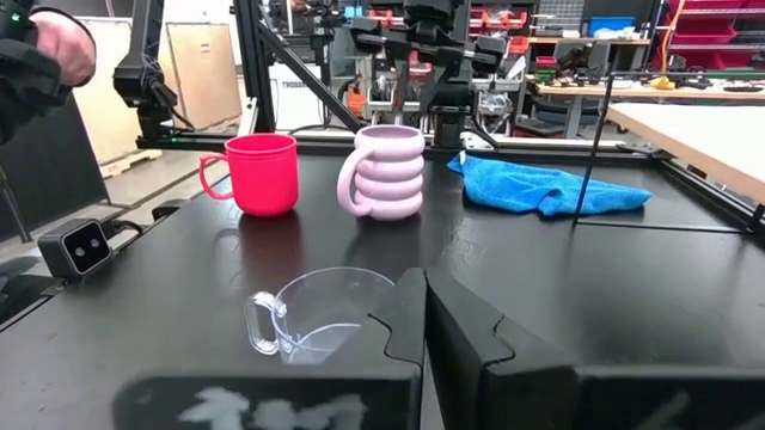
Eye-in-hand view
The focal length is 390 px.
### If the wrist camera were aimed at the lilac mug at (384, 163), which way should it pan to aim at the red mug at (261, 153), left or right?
left

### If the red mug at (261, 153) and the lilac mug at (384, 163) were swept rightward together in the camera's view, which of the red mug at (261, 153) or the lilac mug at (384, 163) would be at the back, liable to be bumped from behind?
the red mug

